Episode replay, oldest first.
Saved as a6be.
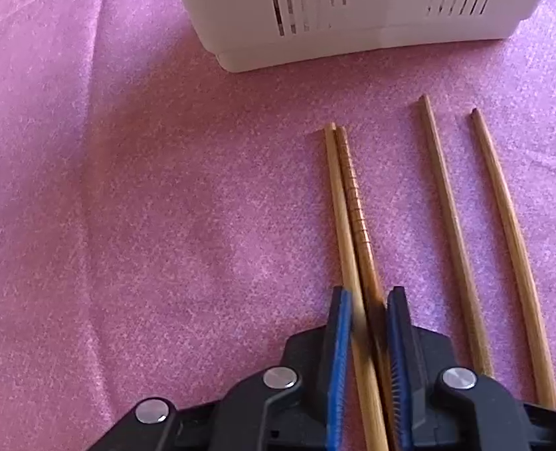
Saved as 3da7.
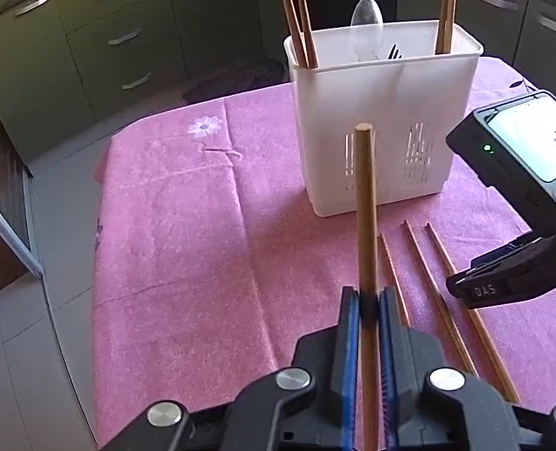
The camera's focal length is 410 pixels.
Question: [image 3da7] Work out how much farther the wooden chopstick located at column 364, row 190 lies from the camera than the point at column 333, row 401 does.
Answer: That's about 0.032 meters.

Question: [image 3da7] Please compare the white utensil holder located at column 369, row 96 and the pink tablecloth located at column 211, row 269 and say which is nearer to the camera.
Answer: I'd say the white utensil holder.

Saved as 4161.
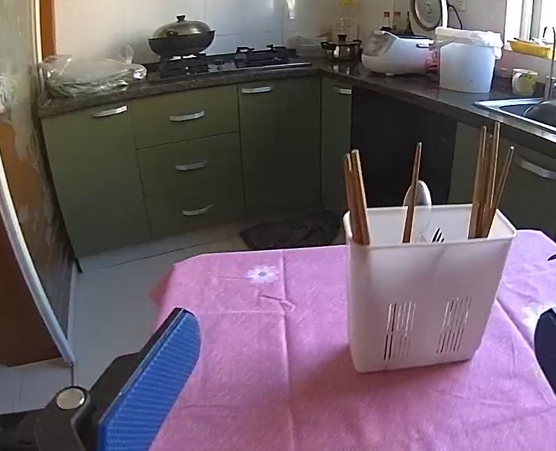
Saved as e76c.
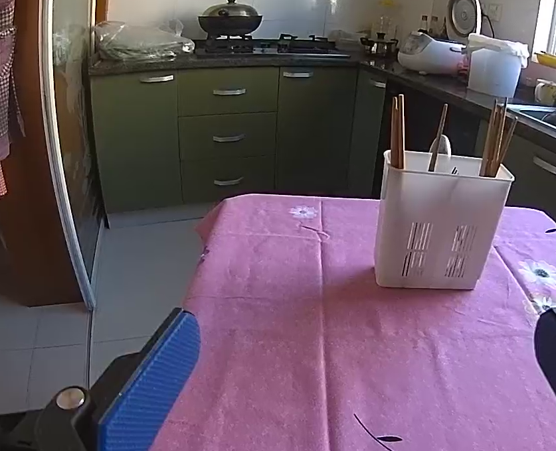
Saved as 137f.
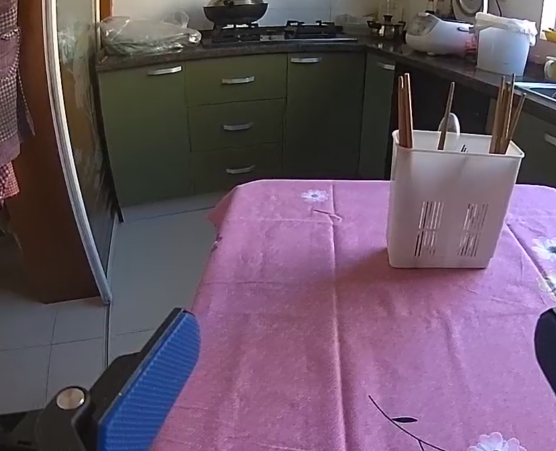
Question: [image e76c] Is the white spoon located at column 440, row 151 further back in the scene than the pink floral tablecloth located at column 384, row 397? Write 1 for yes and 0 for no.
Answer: 1

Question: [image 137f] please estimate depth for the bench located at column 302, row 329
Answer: Roughly 0.405 meters from the viewpoint.

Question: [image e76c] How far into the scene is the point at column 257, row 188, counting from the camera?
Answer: It's about 2.075 meters away.

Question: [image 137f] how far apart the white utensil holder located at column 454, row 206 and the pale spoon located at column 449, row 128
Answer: I'd say 0.094 meters.

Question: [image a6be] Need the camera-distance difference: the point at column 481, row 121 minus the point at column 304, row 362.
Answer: Just about 0.044 meters.

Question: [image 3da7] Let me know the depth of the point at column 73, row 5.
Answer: Depth: 1.277 meters.

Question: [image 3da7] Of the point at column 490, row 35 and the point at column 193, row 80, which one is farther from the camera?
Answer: That's the point at column 193, row 80.

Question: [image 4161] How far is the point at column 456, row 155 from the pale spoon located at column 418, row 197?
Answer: roughly 0.860 meters

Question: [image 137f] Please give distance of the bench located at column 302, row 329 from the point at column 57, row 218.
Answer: Just about 1.187 meters.

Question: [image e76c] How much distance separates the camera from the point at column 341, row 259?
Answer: It's about 0.538 meters away.

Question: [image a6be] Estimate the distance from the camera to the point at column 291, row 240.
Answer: Around 0.140 meters.

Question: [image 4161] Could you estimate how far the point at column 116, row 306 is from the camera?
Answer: Close to 1.605 meters.

